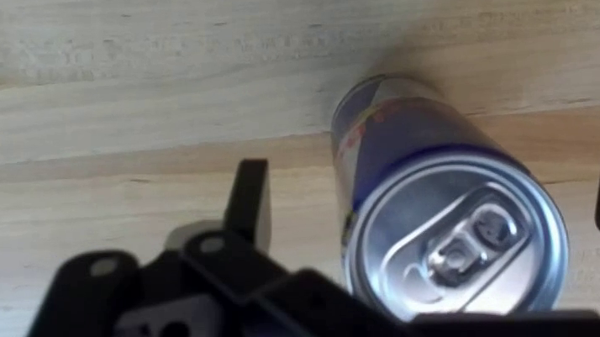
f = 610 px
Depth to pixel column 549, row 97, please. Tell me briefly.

Looks like 0.27 m.

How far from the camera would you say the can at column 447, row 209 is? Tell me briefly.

0.14 m.

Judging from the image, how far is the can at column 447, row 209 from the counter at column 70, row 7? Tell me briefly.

Just about 0.19 m.

